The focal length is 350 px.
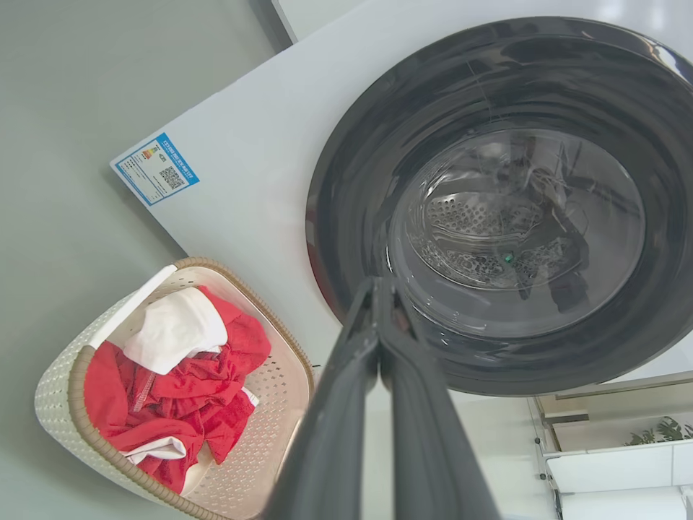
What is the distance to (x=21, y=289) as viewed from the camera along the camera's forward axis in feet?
1.360

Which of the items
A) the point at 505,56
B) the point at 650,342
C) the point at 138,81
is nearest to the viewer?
the point at 505,56

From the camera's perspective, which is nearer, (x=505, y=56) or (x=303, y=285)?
(x=505, y=56)

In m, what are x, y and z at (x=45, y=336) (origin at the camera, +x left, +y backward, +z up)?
(0.350, -0.422, -0.090)

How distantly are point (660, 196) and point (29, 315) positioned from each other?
27.67 inches

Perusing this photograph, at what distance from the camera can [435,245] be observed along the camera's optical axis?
490 mm

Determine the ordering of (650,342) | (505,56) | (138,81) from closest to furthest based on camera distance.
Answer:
(505,56)
(650,342)
(138,81)

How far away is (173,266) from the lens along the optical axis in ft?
1.339

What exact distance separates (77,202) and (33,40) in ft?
0.766

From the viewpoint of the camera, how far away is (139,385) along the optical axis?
1.362 ft

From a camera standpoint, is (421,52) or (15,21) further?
(15,21)

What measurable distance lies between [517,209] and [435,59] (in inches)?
8.50

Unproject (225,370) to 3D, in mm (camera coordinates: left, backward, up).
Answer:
(156, -462, -144)

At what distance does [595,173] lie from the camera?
1.181 ft

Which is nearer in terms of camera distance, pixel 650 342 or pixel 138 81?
pixel 650 342

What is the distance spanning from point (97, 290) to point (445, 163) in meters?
0.479

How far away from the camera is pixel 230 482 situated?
1.557 feet

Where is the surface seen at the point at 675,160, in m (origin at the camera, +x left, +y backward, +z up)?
(-0.315, -0.306, 0.096)

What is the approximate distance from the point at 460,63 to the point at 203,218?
0.387 m

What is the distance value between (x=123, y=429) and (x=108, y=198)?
1.088 feet

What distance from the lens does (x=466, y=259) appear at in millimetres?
500

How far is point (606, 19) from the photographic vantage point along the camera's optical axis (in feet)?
0.927

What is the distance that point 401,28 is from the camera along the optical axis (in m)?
0.332
